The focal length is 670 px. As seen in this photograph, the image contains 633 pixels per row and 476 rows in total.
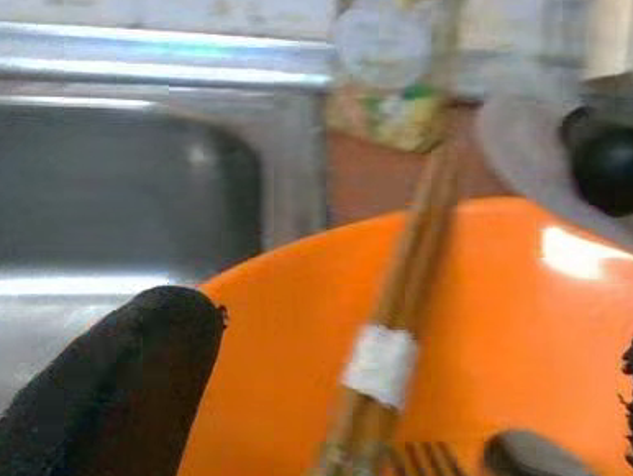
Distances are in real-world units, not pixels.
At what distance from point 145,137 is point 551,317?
323 millimetres

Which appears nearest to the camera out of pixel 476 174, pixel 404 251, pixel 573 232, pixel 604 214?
pixel 404 251

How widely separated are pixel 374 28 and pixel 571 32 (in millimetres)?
197

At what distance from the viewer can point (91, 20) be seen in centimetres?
51.3

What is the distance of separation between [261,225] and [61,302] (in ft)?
0.735

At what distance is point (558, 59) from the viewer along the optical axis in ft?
1.633

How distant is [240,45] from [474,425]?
1.248 ft

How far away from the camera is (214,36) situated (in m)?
0.510

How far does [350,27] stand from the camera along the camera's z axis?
0.402m

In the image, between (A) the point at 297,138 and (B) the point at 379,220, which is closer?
(B) the point at 379,220

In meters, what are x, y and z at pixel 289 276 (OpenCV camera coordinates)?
(-0.008, 0.012, 0.196)

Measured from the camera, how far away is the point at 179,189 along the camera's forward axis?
0.465 m

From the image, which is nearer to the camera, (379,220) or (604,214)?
(379,220)

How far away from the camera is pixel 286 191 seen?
364 mm

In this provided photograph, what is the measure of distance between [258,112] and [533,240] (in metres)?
0.270

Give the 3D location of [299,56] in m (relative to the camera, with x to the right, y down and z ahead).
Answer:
(-0.013, -0.136, 0.503)

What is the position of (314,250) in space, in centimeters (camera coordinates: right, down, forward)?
(-0.1, 0.4, 20.3)

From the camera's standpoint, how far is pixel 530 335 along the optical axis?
21.5cm

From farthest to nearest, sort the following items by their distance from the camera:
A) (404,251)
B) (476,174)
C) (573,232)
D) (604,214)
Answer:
(476,174), (604,214), (573,232), (404,251)

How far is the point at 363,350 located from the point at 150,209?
0.352 m

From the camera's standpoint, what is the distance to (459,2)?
387mm

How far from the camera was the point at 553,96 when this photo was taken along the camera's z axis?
443mm

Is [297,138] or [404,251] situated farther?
[297,138]
